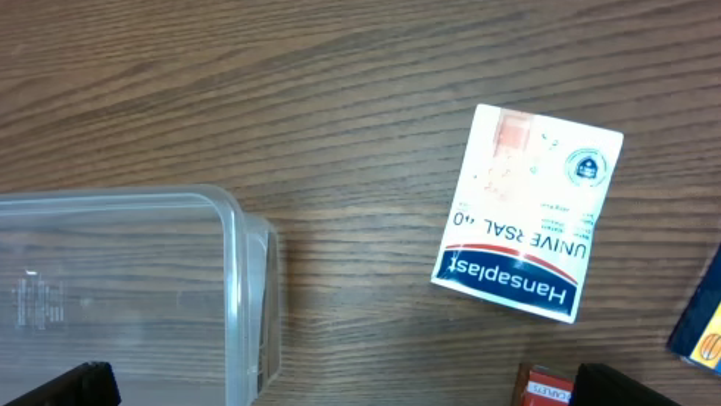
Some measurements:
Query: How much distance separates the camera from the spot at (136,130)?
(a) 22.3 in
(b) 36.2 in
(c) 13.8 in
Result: c
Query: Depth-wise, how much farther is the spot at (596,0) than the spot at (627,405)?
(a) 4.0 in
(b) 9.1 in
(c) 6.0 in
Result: b
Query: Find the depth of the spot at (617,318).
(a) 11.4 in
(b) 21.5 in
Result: a
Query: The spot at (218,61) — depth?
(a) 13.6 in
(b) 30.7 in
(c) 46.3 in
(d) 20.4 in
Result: a
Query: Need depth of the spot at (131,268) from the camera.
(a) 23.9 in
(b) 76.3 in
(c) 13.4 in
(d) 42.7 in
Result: c
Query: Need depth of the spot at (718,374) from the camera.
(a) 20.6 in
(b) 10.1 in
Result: b
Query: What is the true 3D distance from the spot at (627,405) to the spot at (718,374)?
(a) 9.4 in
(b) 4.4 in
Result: a
